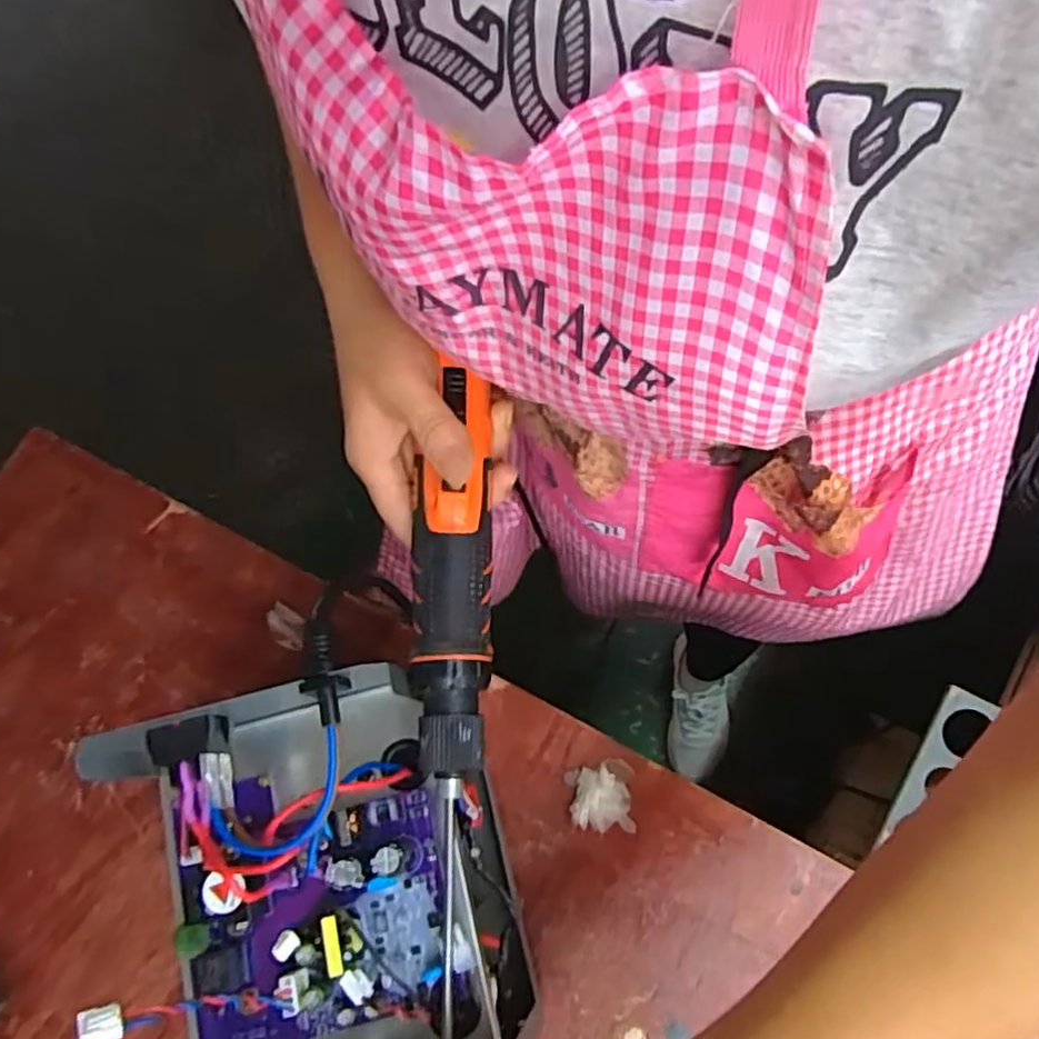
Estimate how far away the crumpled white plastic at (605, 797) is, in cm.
49.8
